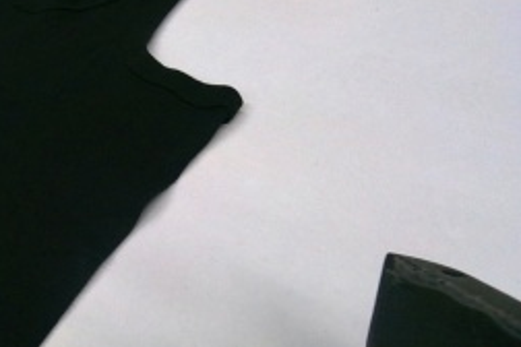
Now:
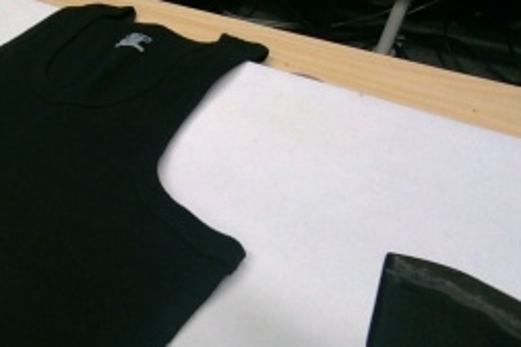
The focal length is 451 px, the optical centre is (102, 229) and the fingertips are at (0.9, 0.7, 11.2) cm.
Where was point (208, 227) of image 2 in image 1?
[202, 83]
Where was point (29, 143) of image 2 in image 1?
[16, 45]
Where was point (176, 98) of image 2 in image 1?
out of view
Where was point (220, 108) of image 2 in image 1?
out of view
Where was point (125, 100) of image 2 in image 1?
[109, 0]
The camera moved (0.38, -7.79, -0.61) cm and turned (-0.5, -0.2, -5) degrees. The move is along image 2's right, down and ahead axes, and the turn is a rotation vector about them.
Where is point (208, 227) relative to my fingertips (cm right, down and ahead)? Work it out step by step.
Match in image 1: (202, 83)
Lens distortion: small
With the camera's turn undone = (202, 83) rotated by (0.5, 0.2, 5) degrees = (216, 88)
Shift in y = 88 - 227 = -139 px
Pixels from centre = 88 - 229 = -141 px
Depth = (focal length * move down - pixels from centre * move ahead) / shift = (451 * (-7.79) - (-141) * (-0.61)) / (-139) = (-3513.29 - 86.01) / (-139) = -3599.3 / (-139) = 25.9 cm
Right of the camera = (x - centre x) * depth / focal length = (208 - 102) * 25.9 / 451 = 6.1 cm
Down from the camera = (y - centre y) * depth / focal length = (227 - 229) * 25.9 / 451 = -0.1 cm
Offset = (right, down, depth) - fingertips = (6.1, -0.1, 25.9) - (0.9, 0.7, 11.2) = (5.2, -0.8, 14.7) cm
If I closed now, would that point be between the fingertips? no
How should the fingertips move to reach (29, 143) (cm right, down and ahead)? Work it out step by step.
Match in image 1: (16, 45)
Lens distortion: small
With the camera's turn undone = (16, 45) rotated by (0.5, 0.2, 5) degrees = (34, 34)
Shift in y = 34 - 143 = -109 px
Pixels from centre = 34 - 229 = -195 px
Depth = (focal length * move down - pixels from centre * move ahead) / shift = (451 * (-7.79) - (-195) * (-0.61)) / (-109) = (-3513.29 - 118.95) / (-109) = -3632.24 / (-109) = 33.3 cm
Right of the camera = (x - centre x) * depth / focal length = (29 - 102) * 33.3 / 451 = -5.4 cm
Down from the camera = (y - centre y) * depth / focal length = (143 - 229) * 33.3 / 451 = -6.3 cm
Offset = (right, down, depth) - fingertips = (-5.4, -6.3, 33.3) - (0.9, 0.7, 11.2) = (-6.3, -7.0, 22.1) cm
If I closed now, would that point be between the fingertips? no
